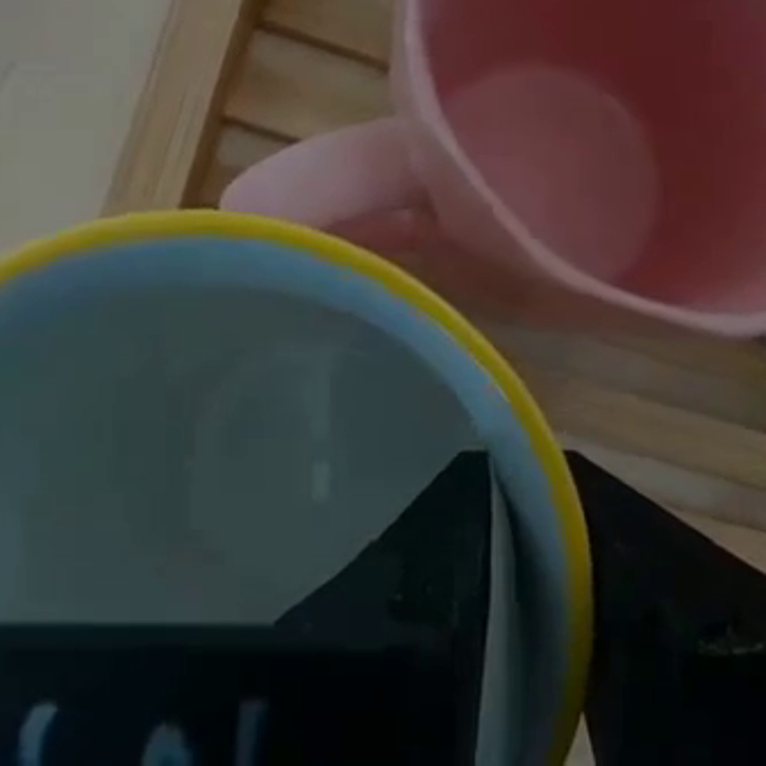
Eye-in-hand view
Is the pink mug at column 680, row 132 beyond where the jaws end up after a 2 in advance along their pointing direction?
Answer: yes
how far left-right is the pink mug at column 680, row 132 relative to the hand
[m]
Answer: 0.04 m right
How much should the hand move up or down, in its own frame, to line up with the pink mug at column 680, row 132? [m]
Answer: 0.05 m up
